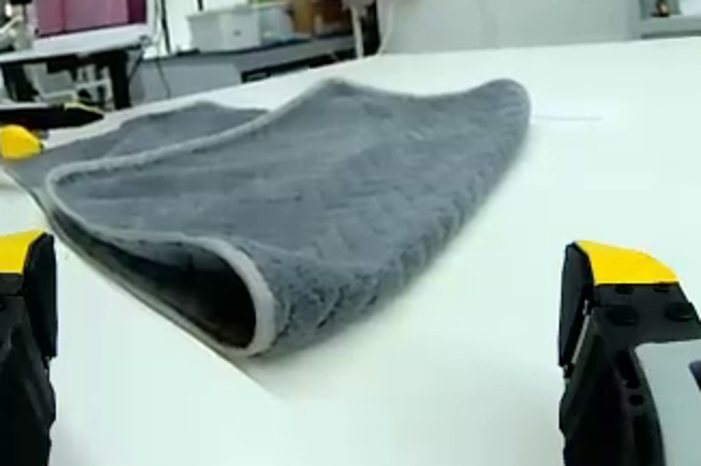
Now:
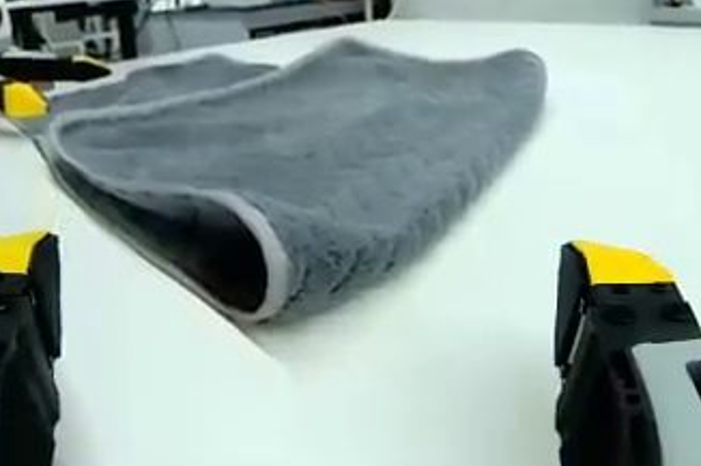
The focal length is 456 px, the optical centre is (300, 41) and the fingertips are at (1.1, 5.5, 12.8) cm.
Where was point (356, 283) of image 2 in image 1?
[341, 317]
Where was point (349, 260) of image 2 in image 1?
[333, 297]
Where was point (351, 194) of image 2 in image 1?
[338, 233]
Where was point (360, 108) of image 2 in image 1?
[347, 148]
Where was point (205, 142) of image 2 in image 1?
[197, 189]
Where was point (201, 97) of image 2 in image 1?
[193, 146]
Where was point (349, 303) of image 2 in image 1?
[336, 336]
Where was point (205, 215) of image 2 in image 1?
[198, 261]
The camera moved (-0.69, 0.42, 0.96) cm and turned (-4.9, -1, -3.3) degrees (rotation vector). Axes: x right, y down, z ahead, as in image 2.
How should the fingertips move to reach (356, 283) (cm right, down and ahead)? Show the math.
In image 1: (341, 317)
Lens distortion: too large to triangulate
Depth: about 14.3 cm
Right of the camera: about 2.0 cm
Down from the camera: about 8.5 cm
Offset = (right, down, depth) - fingertips = (2.0, 8.5, 14.3) - (1.1, 5.5, 12.8) = (0.9, 3.0, 1.5) cm
Would the fingertips close on that exact spot? no
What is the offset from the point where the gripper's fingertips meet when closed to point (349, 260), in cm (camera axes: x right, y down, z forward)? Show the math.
In image 1: (333, 297)
Lens distortion: noticeable, but triangulation still works here
Without the rotation = (333, 297) rotated by (4.9, 1, 3.3) degrees = (326, 250)
Parallax in x = 326 - 349 = -23 px
Pixels from centre = 326 - 300 = 26 px
Depth = (focal length * move right - pixels from centre * move ahead) / parallax = (456 * (-0.69) - 26 * 0.96) / (-23) = (-314.64 - 24.96) / (-23) = -339.6 / (-23) = 14.8 cm
Right of the camera: about 1.8 cm
Down from the camera: about 7.8 cm
Offset = (right, down, depth) - fingertips = (1.8, 7.8, 14.8) - (1.1, 5.5, 12.8) = (0.7, 2.3, 2.0) cm
Would the fingertips close on that exact spot? no
